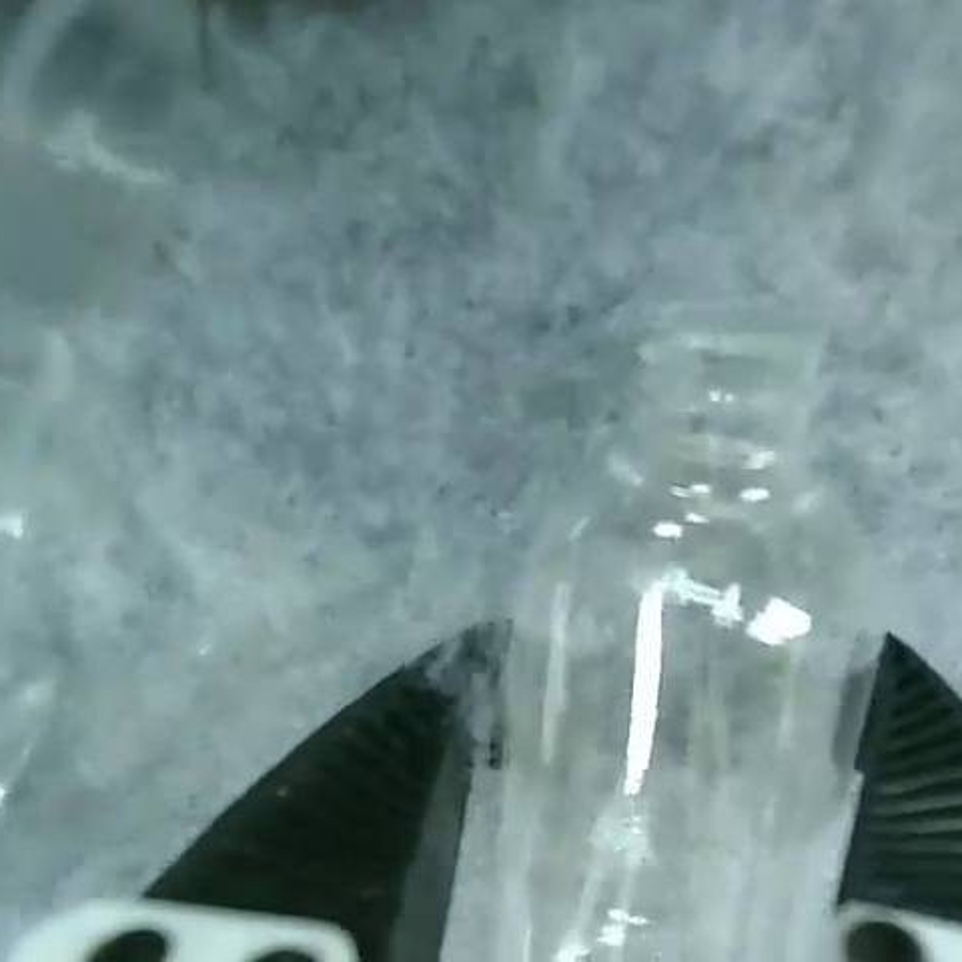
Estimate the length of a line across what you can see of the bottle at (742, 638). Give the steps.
Actual size ≈ 4.8 cm
Endpoints: (517, 625), (875, 647)
Size in the image = sqrt((875 - 517)^2 + (647 - 625)^2) = 359 px
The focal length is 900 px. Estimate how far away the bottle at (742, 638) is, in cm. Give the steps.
Depth = focal length * actual size / size in the image = 900 * 4.8 / 359 = 12.0 cm
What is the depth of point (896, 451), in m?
0.12
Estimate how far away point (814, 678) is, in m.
0.12
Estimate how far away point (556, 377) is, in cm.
11.4
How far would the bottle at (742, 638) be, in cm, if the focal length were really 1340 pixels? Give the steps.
Depth = focal length * actual size / size in the image = 1340 * 4.8 / 359 = 17.9 cm
